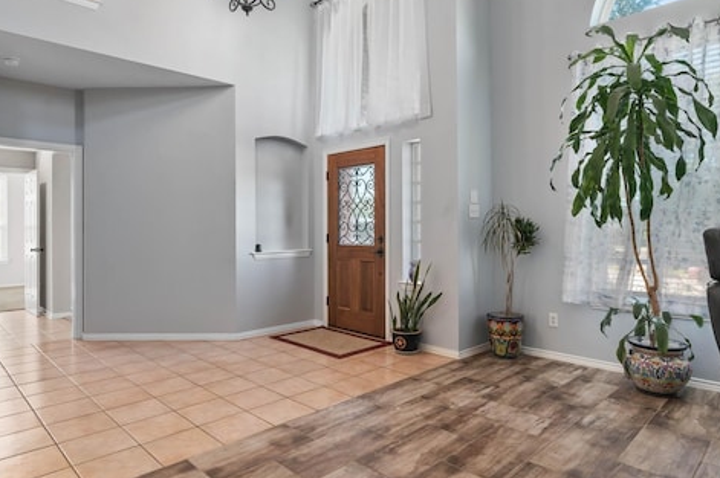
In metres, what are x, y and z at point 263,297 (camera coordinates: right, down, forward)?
(-1.10, 0.65, 5.22)

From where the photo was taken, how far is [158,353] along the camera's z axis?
446 cm

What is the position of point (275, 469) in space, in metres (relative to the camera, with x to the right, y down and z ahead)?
(-0.42, 1.15, 2.32)

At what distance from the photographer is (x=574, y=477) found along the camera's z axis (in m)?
2.28

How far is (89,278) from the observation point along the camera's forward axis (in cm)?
491

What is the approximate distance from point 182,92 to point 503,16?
339 cm

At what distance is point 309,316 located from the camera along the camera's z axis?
224 inches

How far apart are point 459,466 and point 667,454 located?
3.79 ft

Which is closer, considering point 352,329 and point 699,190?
point 699,190

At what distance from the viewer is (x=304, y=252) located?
18.2 ft

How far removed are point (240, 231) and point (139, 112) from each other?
66.7 inches

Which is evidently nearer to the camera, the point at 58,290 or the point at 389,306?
the point at 389,306

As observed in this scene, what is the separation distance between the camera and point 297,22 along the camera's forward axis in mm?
5416

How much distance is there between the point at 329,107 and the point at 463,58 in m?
1.71

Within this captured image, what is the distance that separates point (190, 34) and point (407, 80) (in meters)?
2.22

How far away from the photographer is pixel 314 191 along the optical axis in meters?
5.63

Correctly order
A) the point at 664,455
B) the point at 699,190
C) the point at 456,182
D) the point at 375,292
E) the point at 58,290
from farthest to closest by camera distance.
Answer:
the point at 58,290, the point at 375,292, the point at 456,182, the point at 699,190, the point at 664,455

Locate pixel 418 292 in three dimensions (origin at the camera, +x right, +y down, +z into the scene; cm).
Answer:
(56, 52, 452)

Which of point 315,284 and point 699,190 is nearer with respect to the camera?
point 699,190

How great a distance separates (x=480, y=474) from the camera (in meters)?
2.29

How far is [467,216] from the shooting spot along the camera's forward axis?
171 inches

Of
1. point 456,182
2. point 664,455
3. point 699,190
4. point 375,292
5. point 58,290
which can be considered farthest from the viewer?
point 58,290

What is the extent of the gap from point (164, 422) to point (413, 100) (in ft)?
11.4
